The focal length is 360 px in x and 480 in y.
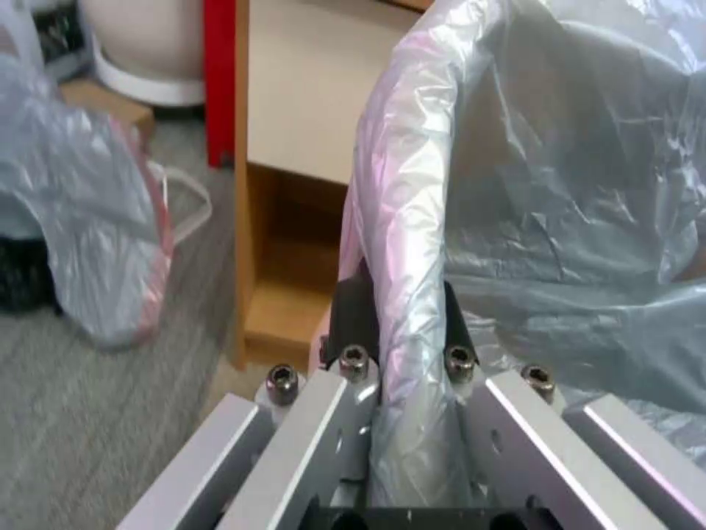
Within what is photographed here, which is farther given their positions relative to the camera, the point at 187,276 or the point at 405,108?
the point at 187,276

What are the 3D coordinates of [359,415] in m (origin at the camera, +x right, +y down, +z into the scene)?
(0.002, 0.029, 0.092)

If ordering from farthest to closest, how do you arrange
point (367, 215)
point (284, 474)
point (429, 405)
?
point (367, 215) > point (429, 405) > point (284, 474)

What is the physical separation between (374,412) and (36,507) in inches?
19.98

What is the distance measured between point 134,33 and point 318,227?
0.608 meters

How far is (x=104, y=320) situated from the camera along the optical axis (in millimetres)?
514

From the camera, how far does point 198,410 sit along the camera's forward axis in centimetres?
51.8

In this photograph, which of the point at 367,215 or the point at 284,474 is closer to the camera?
the point at 284,474

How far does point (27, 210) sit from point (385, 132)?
1.949ft

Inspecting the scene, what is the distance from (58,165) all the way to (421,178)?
64.4cm

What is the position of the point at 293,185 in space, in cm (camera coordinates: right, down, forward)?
(-12.6, -12.7, 75.9)

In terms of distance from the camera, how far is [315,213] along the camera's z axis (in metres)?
0.754

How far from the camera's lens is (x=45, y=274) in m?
0.526

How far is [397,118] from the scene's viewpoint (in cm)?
10.6

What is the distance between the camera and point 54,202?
51.5cm

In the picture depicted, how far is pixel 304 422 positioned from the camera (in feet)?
0.250

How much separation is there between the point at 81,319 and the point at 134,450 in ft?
0.536

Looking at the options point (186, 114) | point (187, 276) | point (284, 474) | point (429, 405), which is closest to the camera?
point (284, 474)

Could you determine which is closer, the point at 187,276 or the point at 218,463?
the point at 218,463

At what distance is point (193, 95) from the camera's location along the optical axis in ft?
3.218

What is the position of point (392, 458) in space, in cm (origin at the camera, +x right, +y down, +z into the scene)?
(1.0, 3.5, 8.7)

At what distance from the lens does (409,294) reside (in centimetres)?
9.3

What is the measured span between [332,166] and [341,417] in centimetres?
34.5
